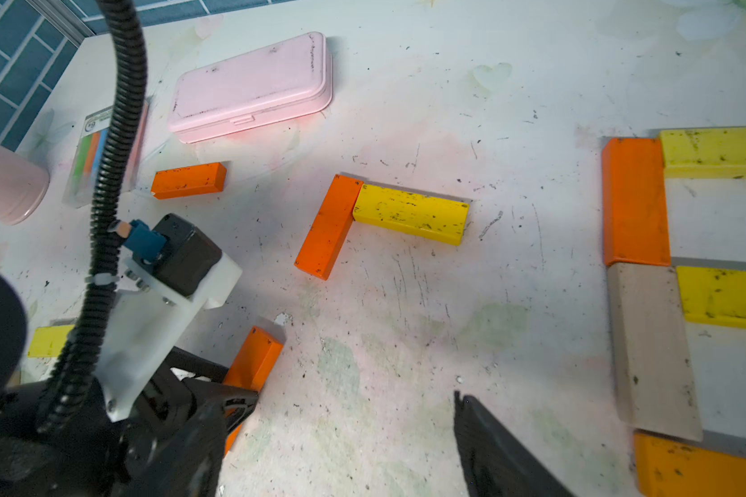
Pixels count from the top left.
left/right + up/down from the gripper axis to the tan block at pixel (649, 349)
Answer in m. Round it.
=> 0.18 m right / 0.04 m down
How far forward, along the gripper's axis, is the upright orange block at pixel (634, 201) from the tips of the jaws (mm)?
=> around 132 mm
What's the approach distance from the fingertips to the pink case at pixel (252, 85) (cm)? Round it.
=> around 31 cm
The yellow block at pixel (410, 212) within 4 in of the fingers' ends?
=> no
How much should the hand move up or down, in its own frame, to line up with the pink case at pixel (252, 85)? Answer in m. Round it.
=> 0.08 m up
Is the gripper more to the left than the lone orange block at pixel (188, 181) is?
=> no
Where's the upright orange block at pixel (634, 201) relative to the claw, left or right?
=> right
